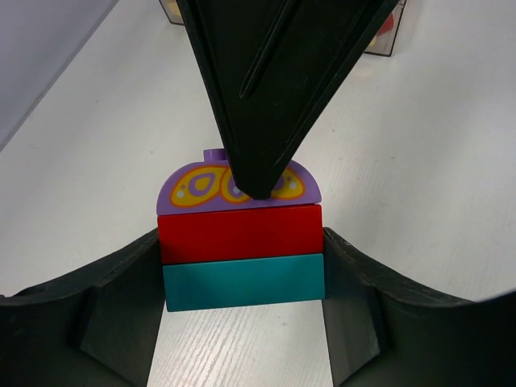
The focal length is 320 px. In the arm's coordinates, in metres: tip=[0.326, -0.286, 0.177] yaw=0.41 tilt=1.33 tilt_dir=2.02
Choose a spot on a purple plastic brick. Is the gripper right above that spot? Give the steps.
Purple plastic brick: at (215, 157)
Going straight down, the gripper lands at: (243, 234)
Gap right in the picture ≈ -0.004 m
Gap up in the picture ≈ 0.023 m
Picture right, in the arm's axes = (cos(yaw), sin(yaw)) = (cos(0.41), sin(0.41)) = (0.917, 0.399)
Picture up, in the arm's axes = (-sin(yaw), cos(yaw)) = (-0.399, 0.917)
Move = gap right · picture right + gap up · picture up = -0.004 · (0.917, 0.399) + 0.023 · (-0.399, 0.917) = (-0.013, 0.019) m
Goal = tip + move = (0.326, -0.286) + (-0.013, 0.019) = (0.313, -0.267) m
Length of the move = √((-0.013)² + 0.019²) = 0.023 m
Lined up (within 0.02 m)? 0.023 ≥ 0.02, so no
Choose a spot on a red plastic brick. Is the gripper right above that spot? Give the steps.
Red plastic brick: at (275, 231)
Going straight down, the gripper lands at: (243, 234)
Gap right in the picture ≈ 0.019 m
Gap up in the picture ≈ -0.008 m
Picture right, in the arm's axes = (cos(yaw), sin(yaw)) = (cos(0.41), sin(0.41)) = (0.917, 0.399)
Picture up, in the arm's axes = (-sin(yaw), cos(yaw)) = (-0.399, 0.917)
Move = gap right · picture right + gap up · picture up = 0.019 · (0.917, 0.399) + (-0.008) · (-0.399, 0.917) = (0.021, 0.000) m
Goal = tip + move = (0.326, -0.286) + (0.021, 0.000) = (0.347, -0.286) m
Length of the move = √(0.021² + 0.000²) = 0.021 m
Lined up (within 0.02 m)? 0.021 ≥ 0.02, so no
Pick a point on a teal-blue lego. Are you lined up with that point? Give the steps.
Teal-blue lego: at (293, 278)
Going straight down, the gripper lands at: (243, 234)
Gap right in the picture ≈ 0.024 m
Gap up in the picture ≈ -0.025 m
Picture right, in the arm's axes = (cos(yaw), sin(yaw)) = (cos(0.41), sin(0.41)) = (0.917, 0.399)
Picture up, in the arm's axes = (-sin(yaw), cos(yaw)) = (-0.399, 0.917)
Move = gap right · picture right + gap up · picture up = 0.024 · (0.917, 0.399) + (-0.025) · (-0.399, 0.917) = (0.032, -0.013) m
Goal = tip + move = (0.326, -0.286) + (0.032, -0.013) = (0.358, -0.299) m
Length of the move = √(0.032² + (-0.013)²) = 0.035 m
Lined up (within 0.02 m)? 0.035 ≥ 0.02, so no
